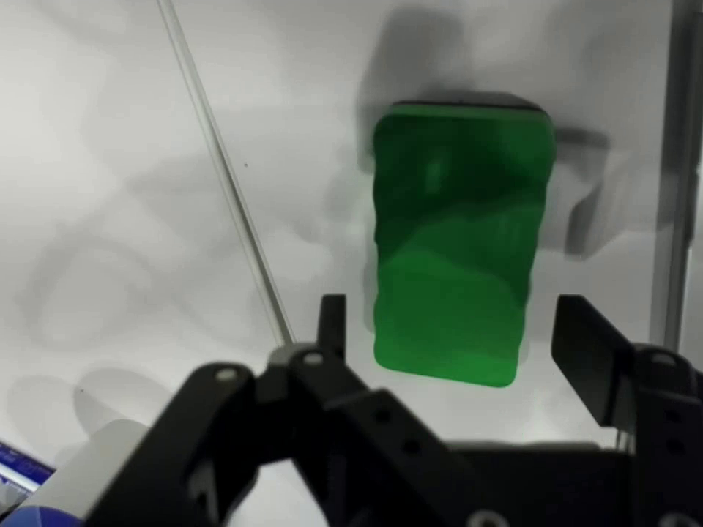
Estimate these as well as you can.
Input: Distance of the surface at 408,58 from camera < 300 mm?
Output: yep
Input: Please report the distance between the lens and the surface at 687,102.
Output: Estimated at 161 mm.
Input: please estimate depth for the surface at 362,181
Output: Somewhere near 202 mm.
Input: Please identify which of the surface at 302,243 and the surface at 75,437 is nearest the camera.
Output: The surface at 302,243 is nearer the lens.
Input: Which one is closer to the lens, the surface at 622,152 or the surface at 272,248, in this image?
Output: Should be the surface at 622,152.
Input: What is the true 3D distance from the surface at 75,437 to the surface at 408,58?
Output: Somewhere around 304 mm.
